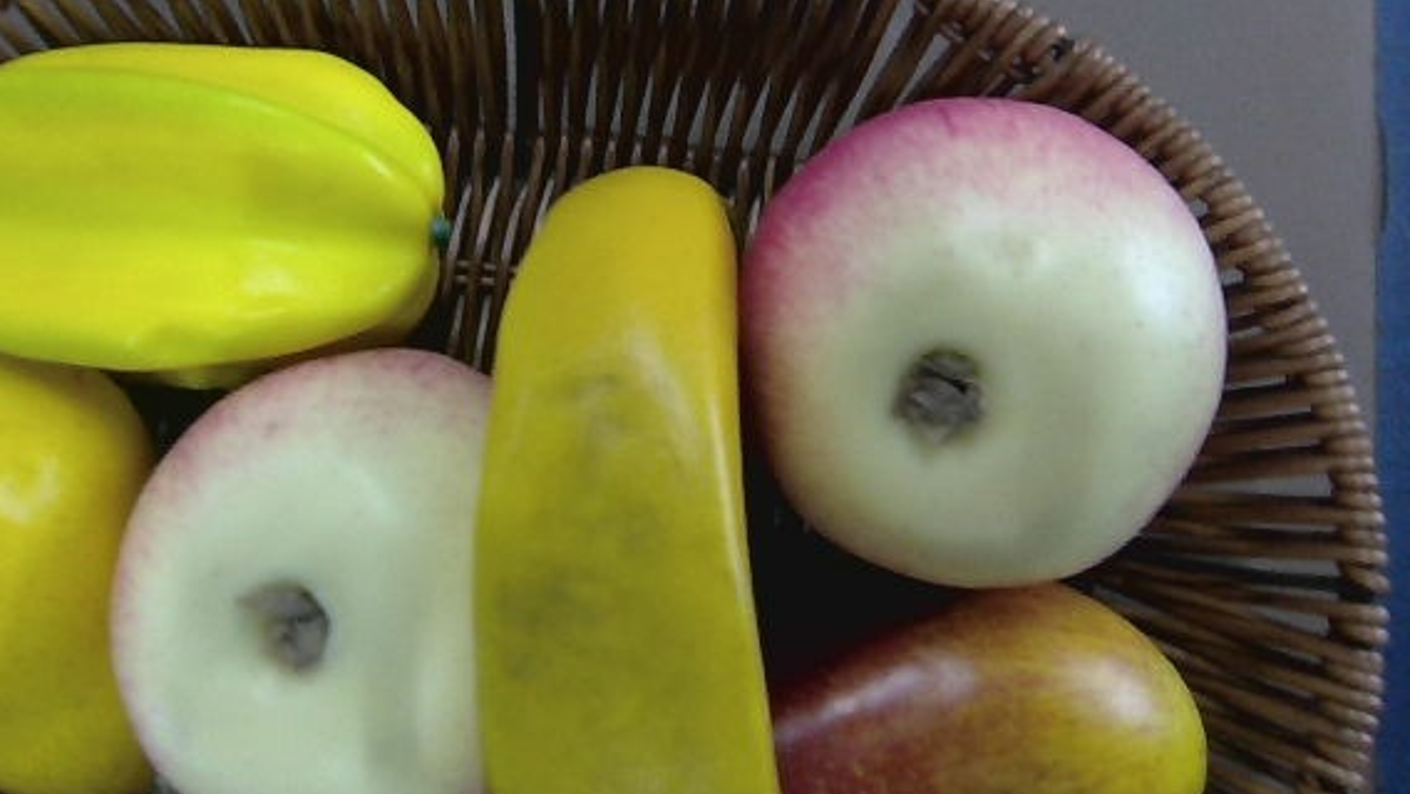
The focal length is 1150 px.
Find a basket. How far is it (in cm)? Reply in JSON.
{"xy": [562, 50], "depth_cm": 23.7}
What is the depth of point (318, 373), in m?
0.19
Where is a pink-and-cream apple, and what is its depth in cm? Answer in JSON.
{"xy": [989, 323], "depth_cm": 16.7}
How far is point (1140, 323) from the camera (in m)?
0.17
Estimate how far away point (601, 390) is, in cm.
15.7
